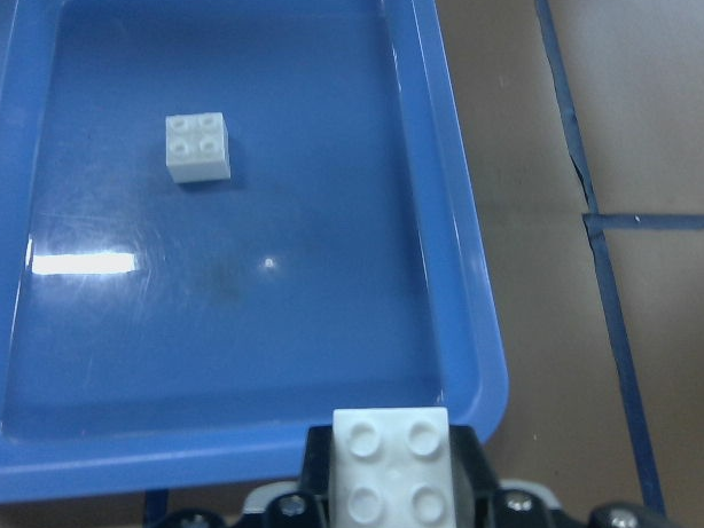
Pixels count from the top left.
- Is point (204, 455) farther from the camera than point (370, 230)? Write 1 for yes and 0 for no.
= 0
- Does point (25, 288) sit beyond the 21 cm mark from the camera? Write 1 for yes and 0 for no.
= 1
- Which lies at the greater depth: point (118, 430) or point (198, 198)?
= point (198, 198)
- Can you tell how far point (693, 520) is from the camera? Report lengths in cm.
= 25.4
